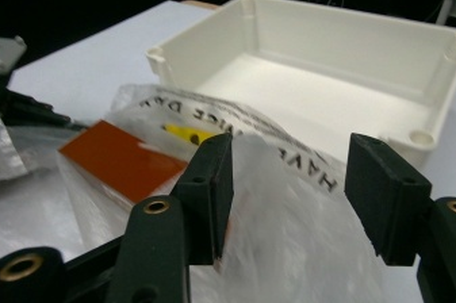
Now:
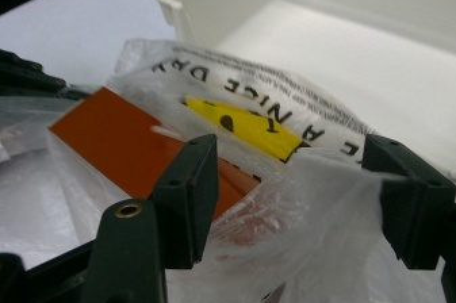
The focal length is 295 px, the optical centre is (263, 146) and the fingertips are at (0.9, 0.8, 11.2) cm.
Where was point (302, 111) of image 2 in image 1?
[249, 130]
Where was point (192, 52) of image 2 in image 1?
[171, 91]
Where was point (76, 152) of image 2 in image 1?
[79, 165]
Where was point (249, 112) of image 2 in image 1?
[211, 132]
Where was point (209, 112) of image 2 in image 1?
[182, 133]
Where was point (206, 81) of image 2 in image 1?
[180, 112]
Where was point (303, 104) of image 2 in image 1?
[250, 125]
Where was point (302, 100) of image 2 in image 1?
[249, 122]
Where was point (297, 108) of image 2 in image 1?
[245, 128]
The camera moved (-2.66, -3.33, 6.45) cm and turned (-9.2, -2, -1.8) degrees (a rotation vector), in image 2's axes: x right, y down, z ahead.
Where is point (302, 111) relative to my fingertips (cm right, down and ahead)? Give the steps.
Match in image 1: (249, 130)
Lens distortion: small
Without the rotation = (249, 130) rotated by (9.2, 2, 1.8) degrees = (260, 81)
Parallax in x = 260 - 302 = -42 px
Pixels from centre = 260 - 263 = -3 px
Depth = (focal length * move right - pixels from centre * move ahead) / parallax = (295 * (-2.66) - (-3) * 6.45) / (-42) = (-784.7 - (-19.35)) / (-42) = -765.35 / (-42) = 18.2 cm
Right of the camera = (x - centre x) * depth / focal length = (302 - 263) * 18.2 / 295 = 2.4 cm
Down from the camera = (y - centre y) * depth / focal length = (111 - 146) * 18.2 / 295 = -2.2 cm
From the fingertips = (right, down, depth) - fingertips = (2.4, -2.2, 18.2) - (0.9, 0.8, 11.2) = (1.5, -3.0, 7.0) cm
Would closing now pinch that exact spot? no
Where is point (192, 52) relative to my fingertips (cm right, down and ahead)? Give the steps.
Match in image 1: (171, 91)
Lens distortion: small
Without the rotation = (171, 91) rotated by (9.2, 2, 1.8) degrees = (181, 38)
Parallax in y = 38 - 52 = -14 px
Pixels from centre = 38 - 146 = -108 px
Depth = (focal length * move down - pixels from centre * move ahead) / parallax = (295 * (-3.33) - (-108) * 6.45) / (-14) = (-982.35 - (-696.6)) / (-14) = -285.75 / (-14) = 20.4 cm
Right of the camera = (x - centre x) * depth / focal length = (192 - 263) * 20.4 / 295 = -4.9 cm
Down from the camera = (y - centre y) * depth / focal length = (52 - 146) * 20.4 / 295 = -6.5 cm
From the fingertips = (right, down, depth) - fingertips = (-4.9, -6.5, 20.4) - (0.9, 0.8, 11.2) = (-5.8, -7.3, 9.2) cm
Would closing now pinch that exact spot? no
